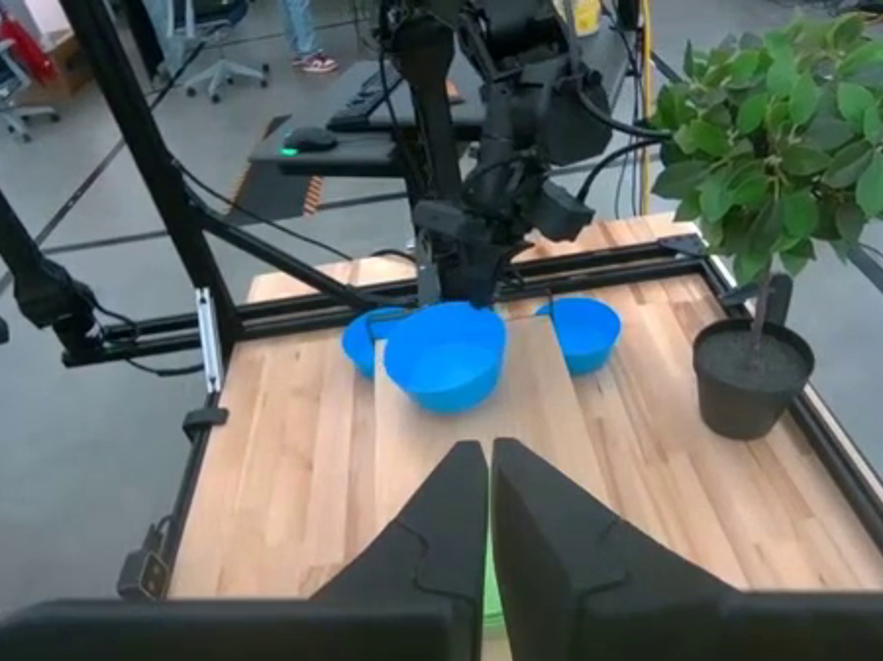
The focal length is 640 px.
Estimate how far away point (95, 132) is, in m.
4.254
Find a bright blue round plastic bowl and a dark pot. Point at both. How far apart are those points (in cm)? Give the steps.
Bright blue round plastic bowl: pixel (444, 350), depth ~ 64.1 cm
Dark pot: pixel (744, 393), depth ~ 65.5 cm
Gap across the image ~ 31.4 cm
Depth gap = 65.5 - 64.1 = 1.4 cm
Total distance = sqrt(gap across the image**2 + depth gap**2) = sqrt(31.4**2 + 1.4**2) = 31.4 cm
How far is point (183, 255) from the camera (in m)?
0.892
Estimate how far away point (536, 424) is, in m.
0.591
